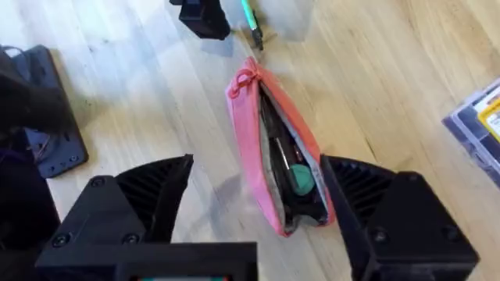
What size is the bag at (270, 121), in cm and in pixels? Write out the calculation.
Actual size ≈ 20.9 cm
Opposite edges: (252, 58), (299, 221)
Size in pixels = sqrt((299 - 252)^2 + (221 - 58)^2) = 170 px
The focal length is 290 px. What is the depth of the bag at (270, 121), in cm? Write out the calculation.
Depth = focal length * actual size / size in pixels = 290 * 20.9 / 170 = 35.7 cm
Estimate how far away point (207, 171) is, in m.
0.413
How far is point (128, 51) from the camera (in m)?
0.445
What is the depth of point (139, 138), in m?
0.425
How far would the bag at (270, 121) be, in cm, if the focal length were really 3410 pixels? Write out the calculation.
Depth = focal length * actual size / size in pixels = 3410 * 20.9 / 170 = 419.2 cm
